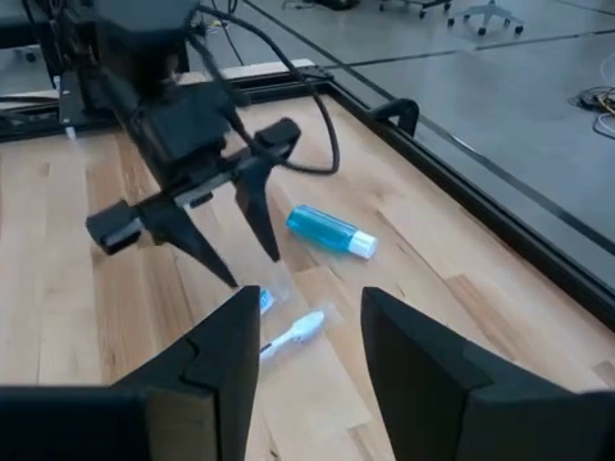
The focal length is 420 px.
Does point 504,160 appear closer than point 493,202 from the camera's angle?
No

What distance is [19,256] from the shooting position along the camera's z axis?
0.38 m

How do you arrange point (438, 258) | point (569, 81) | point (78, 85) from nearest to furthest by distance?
point (438, 258), point (78, 85), point (569, 81)

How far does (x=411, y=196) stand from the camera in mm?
505

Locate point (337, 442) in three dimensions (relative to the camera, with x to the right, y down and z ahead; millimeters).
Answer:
(20, 141, 278)

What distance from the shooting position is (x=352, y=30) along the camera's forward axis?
4.28 metres

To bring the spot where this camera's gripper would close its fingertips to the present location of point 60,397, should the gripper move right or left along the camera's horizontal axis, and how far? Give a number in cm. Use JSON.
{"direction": "left", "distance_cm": 2.2}

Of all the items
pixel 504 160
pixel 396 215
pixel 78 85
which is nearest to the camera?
pixel 396 215

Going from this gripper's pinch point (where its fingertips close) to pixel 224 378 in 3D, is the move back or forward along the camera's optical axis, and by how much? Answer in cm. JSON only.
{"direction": "back", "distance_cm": 4.7}

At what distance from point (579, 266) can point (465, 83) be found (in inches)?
127.55

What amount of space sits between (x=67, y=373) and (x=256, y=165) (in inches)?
8.40

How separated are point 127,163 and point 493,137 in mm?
2539

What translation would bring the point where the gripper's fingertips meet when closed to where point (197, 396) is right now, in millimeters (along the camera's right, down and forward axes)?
(-15, 2, -58)

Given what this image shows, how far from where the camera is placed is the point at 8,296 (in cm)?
34.7

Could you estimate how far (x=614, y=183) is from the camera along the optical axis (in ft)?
7.48

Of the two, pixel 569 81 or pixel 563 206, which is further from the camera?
pixel 569 81

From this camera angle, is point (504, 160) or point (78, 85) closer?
point (78, 85)

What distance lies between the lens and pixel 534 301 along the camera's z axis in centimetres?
39.0

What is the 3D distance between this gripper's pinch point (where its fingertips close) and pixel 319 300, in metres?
0.27

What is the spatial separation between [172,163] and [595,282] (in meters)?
0.38

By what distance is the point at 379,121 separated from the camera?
619 mm

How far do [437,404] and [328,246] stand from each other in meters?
0.36

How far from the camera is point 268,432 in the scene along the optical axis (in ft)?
0.92

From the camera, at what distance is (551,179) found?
228.3 centimetres

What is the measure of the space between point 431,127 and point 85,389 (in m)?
2.84

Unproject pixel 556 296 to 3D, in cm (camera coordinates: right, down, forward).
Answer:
(22.5, 6.0, 39.6)

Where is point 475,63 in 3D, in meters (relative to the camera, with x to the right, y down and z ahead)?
(1.408, -1.408, 3.628)
